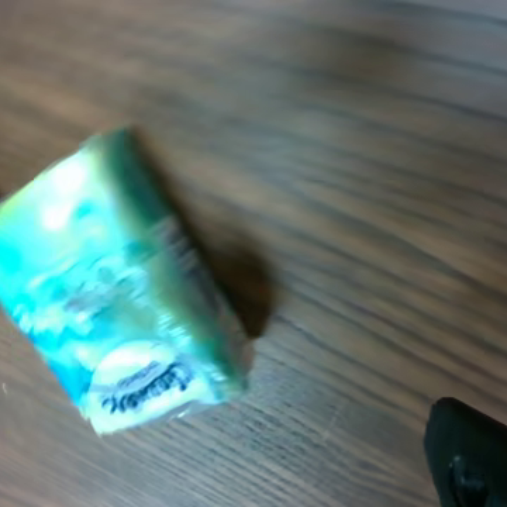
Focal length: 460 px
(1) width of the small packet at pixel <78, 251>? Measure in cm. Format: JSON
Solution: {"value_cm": 4.9}
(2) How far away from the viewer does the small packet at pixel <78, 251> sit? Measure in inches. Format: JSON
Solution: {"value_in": 4.3}
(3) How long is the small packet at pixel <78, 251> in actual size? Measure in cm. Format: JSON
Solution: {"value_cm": 7.0}
